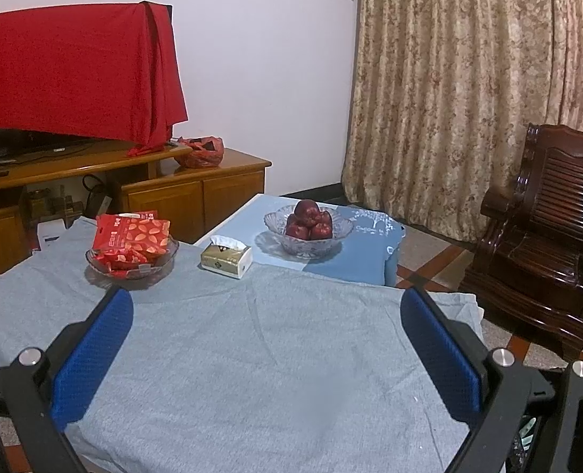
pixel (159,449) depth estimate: 15.3 in.
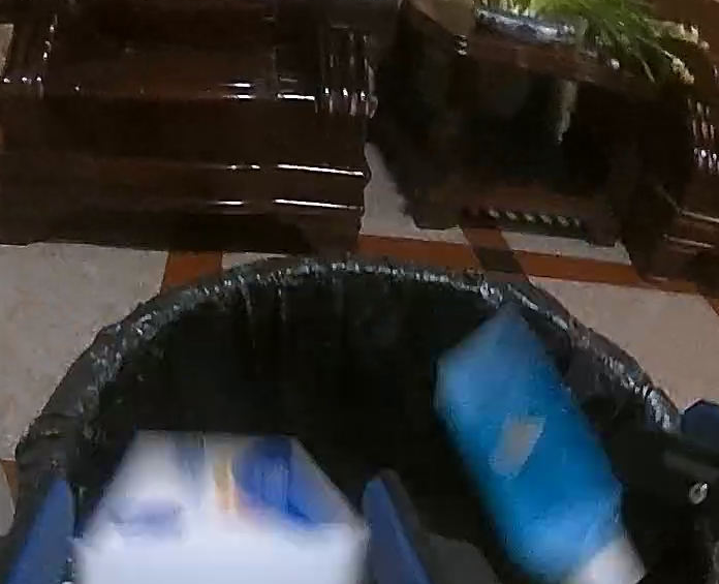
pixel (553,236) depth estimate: 67.1 in.
